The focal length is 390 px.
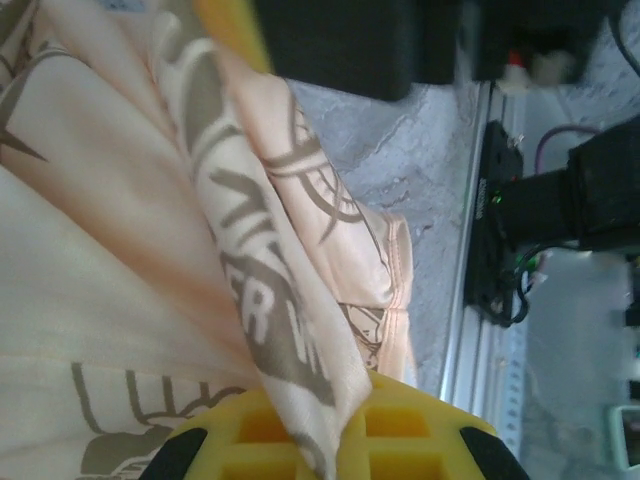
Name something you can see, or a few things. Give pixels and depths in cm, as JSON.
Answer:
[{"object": "cloth", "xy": [119, 250], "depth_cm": 11.5}]

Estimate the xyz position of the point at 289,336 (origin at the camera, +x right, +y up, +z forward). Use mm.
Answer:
(-6, -16, 67)

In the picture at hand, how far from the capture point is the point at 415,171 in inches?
11.56

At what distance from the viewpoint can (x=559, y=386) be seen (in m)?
0.426

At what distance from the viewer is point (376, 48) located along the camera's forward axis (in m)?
0.084

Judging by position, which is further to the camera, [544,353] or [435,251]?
[544,353]

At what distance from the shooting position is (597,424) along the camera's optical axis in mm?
493

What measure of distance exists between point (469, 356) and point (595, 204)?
0.476 ft

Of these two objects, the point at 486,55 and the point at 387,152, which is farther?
the point at 387,152

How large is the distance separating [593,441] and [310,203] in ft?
1.770

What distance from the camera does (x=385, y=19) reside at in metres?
0.079

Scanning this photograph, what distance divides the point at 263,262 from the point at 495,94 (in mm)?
432

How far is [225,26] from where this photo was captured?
87 millimetres

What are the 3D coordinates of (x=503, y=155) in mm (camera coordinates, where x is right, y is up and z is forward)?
(178, 85, 390)

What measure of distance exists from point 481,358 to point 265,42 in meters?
0.307

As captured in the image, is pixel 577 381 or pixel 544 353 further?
pixel 577 381

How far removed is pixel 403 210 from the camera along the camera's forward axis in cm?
27.6

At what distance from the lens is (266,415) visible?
7.1 cm
